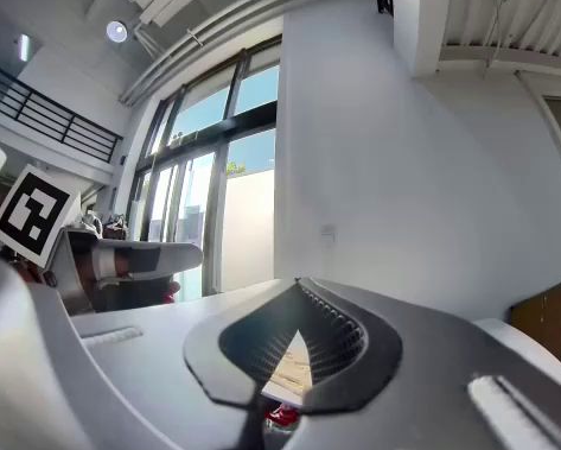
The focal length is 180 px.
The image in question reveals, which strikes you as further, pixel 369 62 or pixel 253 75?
pixel 253 75

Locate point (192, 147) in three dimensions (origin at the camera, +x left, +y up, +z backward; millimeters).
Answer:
(1210, 992, -2162)

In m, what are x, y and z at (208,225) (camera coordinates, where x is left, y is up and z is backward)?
(0.777, -0.014, -1.894)

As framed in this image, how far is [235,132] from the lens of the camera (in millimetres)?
1867

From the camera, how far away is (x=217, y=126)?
1953 mm

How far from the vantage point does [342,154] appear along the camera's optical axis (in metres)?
1.053

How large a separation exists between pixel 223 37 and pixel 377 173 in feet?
11.089

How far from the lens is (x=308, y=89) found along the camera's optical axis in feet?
3.970

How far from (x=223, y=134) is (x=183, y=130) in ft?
3.996

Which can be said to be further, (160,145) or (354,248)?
(160,145)

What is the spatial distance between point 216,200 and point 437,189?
76.43 inches

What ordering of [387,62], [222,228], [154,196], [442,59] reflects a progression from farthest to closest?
[154,196] > [222,228] > [387,62] > [442,59]

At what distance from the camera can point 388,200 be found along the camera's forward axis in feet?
2.980

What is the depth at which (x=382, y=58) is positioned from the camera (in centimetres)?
92.3

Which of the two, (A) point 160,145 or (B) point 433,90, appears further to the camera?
(A) point 160,145

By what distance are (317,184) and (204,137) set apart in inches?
68.59

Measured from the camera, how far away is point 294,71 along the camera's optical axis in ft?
4.267

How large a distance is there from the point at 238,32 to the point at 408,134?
310.4 cm

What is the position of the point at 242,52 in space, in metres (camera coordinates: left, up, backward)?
(0.728, 2.781, -2.116)

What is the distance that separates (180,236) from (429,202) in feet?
8.084

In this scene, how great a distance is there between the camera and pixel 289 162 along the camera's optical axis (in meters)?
1.223

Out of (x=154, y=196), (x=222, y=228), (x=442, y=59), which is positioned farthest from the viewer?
(x=154, y=196)

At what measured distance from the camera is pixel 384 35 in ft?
2.966
